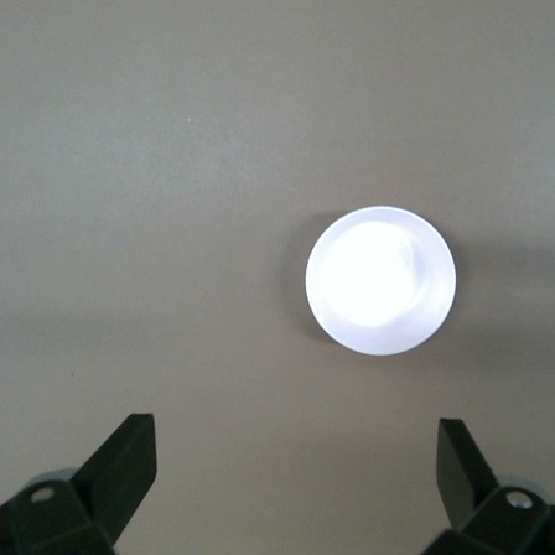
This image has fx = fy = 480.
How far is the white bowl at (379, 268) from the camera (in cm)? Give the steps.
Physical size ≈ 12.3 cm
Opposite edges: (306, 281), (455, 281)
Size in the image = 455 − 306 = 149 px
Distance from the camera = focal length × physical size ÷ size in the image = 480 × 12.3 ÷ 149 = 39.6 cm
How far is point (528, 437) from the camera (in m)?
0.436
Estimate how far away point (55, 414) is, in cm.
44.1
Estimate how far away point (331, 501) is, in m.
0.445
